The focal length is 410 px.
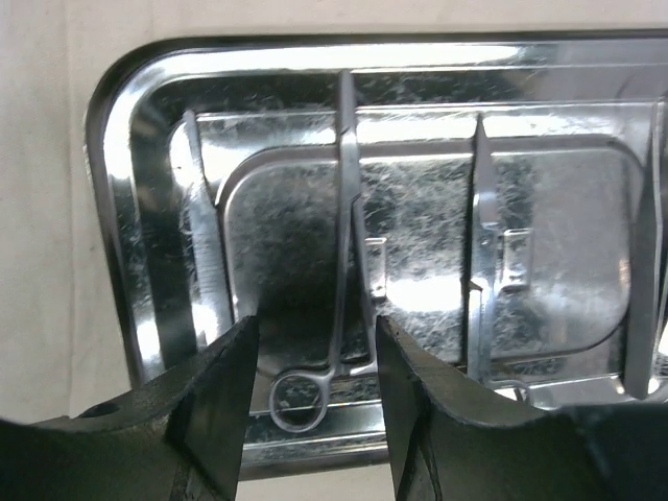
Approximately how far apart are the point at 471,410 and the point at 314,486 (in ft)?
0.468

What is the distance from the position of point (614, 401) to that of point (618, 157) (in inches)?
4.41

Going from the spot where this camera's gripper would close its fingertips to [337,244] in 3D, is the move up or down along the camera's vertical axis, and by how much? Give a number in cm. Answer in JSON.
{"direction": "up", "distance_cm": 2.8}

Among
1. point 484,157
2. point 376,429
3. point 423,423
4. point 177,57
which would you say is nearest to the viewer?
point 423,423

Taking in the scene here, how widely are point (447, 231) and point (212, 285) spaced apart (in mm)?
93

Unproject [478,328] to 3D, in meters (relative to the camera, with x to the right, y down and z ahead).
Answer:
(0.058, 0.031, 0.170)

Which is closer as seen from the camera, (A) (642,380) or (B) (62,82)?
(B) (62,82)

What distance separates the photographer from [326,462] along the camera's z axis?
0.570 feet

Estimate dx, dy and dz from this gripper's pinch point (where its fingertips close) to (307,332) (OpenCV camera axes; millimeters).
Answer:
(-5, 7, 14)

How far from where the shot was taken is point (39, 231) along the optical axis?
14.3 cm

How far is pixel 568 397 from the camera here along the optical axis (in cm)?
18.4

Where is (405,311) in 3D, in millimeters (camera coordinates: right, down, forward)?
(26, 23, 165)

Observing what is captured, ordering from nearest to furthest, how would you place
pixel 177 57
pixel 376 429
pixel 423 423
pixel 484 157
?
pixel 423 423 < pixel 177 57 < pixel 484 157 < pixel 376 429

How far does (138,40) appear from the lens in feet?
0.435

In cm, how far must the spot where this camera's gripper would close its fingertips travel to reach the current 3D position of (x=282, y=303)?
1.9

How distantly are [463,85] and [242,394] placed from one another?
12.8 centimetres

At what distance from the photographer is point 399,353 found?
0.339ft

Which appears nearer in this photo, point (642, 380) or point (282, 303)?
point (282, 303)

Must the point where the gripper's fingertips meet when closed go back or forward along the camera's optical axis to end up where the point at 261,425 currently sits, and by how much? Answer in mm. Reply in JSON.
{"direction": "forward", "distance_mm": 23}

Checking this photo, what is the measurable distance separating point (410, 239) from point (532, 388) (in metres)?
0.091

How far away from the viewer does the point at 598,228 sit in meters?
0.165

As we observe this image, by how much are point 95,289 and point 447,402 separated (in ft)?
0.444

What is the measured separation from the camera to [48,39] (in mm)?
130

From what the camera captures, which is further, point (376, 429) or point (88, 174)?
point (376, 429)

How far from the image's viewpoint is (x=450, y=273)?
6.42 inches

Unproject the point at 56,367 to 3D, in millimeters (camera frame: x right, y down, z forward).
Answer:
(-110, 44, 156)

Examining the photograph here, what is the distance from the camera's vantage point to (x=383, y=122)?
14.7cm
